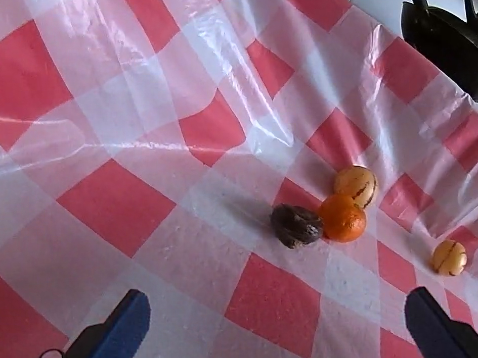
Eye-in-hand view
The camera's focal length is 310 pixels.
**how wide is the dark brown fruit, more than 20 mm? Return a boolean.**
True

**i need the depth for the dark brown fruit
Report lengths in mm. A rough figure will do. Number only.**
205

